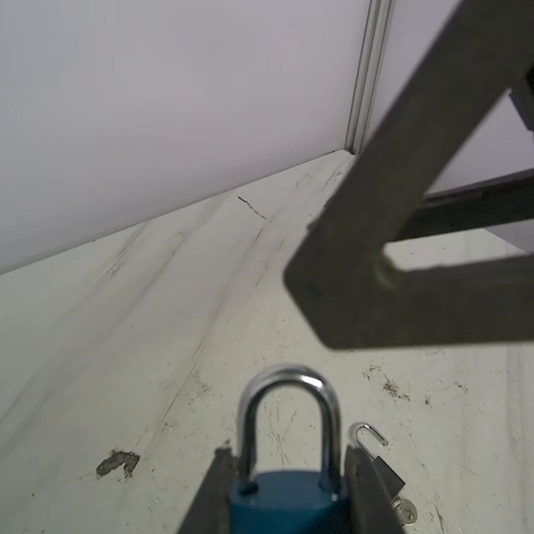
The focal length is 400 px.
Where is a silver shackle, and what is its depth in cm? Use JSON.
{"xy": [286, 375], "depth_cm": 9.4}
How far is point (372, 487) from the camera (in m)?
0.077
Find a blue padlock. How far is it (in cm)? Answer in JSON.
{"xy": [289, 516], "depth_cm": 7.2}
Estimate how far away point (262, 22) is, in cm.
56.3
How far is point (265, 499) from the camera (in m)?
0.076
